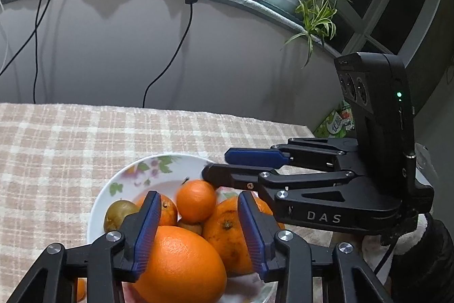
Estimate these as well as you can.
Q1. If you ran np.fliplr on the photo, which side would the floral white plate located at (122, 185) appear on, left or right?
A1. right

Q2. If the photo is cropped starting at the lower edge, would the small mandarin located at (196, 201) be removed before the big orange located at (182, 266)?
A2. no

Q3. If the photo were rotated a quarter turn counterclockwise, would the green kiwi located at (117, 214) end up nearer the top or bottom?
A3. bottom

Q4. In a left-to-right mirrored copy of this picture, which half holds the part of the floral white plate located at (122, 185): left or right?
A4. right

